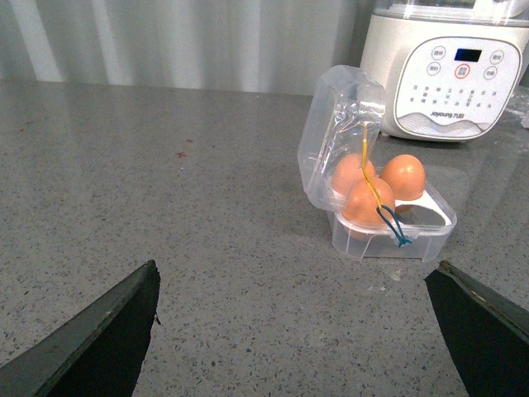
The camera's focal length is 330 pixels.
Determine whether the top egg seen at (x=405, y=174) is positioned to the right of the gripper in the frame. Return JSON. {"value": true}
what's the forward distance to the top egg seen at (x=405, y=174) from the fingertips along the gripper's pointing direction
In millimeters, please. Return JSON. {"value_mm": 189}
